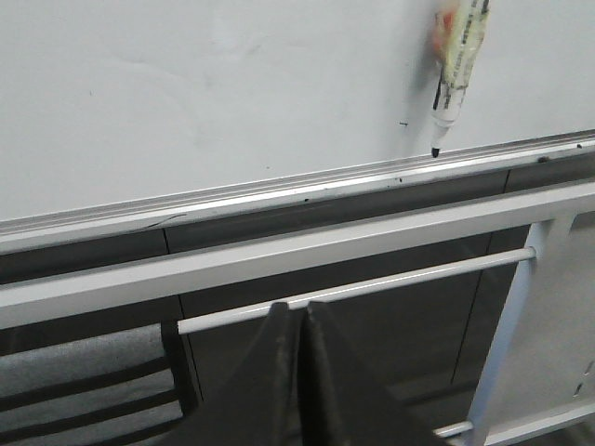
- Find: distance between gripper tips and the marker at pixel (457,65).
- 18.1 cm
